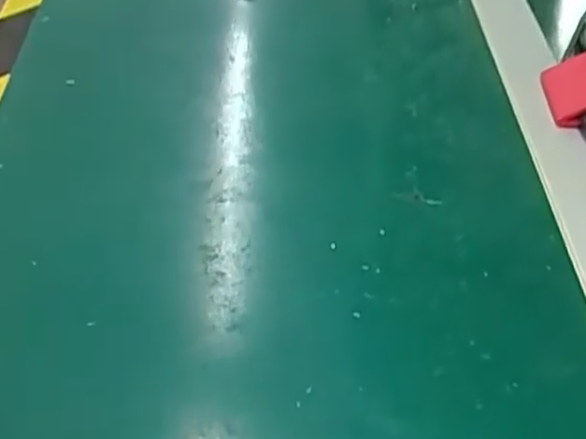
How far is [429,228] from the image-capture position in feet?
1.118

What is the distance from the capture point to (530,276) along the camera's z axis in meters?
0.324

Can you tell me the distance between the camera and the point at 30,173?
492 millimetres

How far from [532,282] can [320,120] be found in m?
0.148

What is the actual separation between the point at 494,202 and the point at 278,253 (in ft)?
0.377

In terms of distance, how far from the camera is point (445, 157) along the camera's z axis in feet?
1.254

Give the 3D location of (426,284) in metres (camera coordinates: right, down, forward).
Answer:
(0.058, 0.028, 0.314)

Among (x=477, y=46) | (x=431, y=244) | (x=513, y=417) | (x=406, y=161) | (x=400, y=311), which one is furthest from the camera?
(x=477, y=46)

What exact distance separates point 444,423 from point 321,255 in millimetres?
93

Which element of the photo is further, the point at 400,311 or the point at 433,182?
the point at 433,182

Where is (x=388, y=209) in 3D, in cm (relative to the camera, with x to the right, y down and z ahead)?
(4.5, -0.5, 34.4)

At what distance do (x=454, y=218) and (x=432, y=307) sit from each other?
2.39 inches

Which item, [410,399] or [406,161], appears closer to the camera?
[410,399]

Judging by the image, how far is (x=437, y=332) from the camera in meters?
0.294

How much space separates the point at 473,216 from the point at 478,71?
0.117 m

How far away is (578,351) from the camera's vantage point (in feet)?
0.976

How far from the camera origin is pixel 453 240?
1.108 feet

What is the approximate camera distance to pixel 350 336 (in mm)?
290

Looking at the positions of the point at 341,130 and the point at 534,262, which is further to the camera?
the point at 341,130

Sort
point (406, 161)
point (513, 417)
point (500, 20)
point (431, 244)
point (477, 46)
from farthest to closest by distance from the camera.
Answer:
point (500, 20)
point (477, 46)
point (406, 161)
point (431, 244)
point (513, 417)

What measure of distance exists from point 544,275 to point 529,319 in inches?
1.18

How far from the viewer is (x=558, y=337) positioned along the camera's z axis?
30.1 cm

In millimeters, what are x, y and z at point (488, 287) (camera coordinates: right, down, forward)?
(86, 30, 317)
